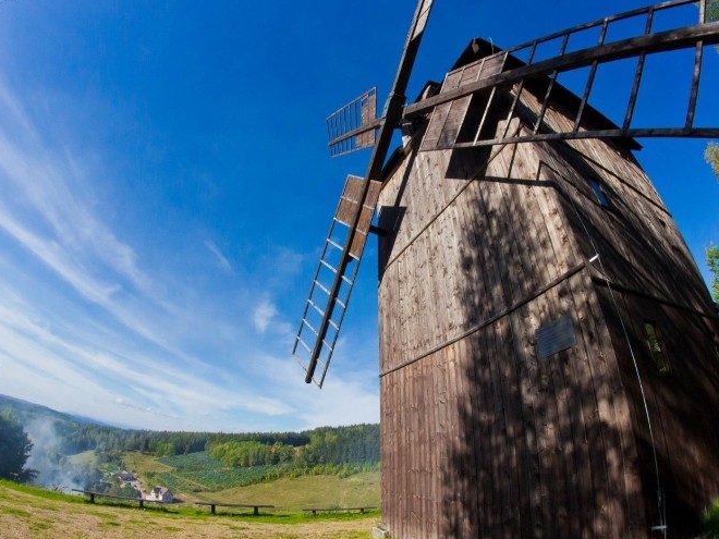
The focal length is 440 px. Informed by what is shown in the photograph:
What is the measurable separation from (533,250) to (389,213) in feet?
22.5

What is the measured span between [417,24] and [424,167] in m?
4.15

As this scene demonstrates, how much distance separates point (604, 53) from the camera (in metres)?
6.82

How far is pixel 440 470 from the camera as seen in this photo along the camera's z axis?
10002mm

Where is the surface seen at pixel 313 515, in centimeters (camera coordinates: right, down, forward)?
(-287, 1554, 2864)

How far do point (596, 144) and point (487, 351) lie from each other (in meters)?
7.71

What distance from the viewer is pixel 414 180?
13.5m

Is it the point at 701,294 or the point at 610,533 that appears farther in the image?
the point at 701,294

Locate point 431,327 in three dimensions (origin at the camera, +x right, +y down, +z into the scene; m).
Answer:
(1.84, 1.44, 11.18)

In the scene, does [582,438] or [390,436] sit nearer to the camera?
[582,438]

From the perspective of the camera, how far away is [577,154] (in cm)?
1086

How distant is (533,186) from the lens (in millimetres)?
8671

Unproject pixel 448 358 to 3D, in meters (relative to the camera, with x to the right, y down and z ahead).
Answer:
(2.07, 2.05, 10.29)

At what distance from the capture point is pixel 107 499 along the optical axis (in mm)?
34558

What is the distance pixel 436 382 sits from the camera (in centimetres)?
1061

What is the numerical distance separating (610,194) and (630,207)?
873mm

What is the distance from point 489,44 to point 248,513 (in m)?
30.2

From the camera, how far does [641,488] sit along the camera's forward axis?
620 cm

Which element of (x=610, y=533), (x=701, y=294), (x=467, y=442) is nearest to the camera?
(x=610, y=533)

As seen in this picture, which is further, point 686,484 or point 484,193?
point 484,193

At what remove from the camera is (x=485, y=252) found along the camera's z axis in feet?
31.7

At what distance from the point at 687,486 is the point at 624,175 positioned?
889cm

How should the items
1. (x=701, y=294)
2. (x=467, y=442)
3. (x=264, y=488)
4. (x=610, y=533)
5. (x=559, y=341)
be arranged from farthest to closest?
(x=264, y=488)
(x=701, y=294)
(x=467, y=442)
(x=559, y=341)
(x=610, y=533)
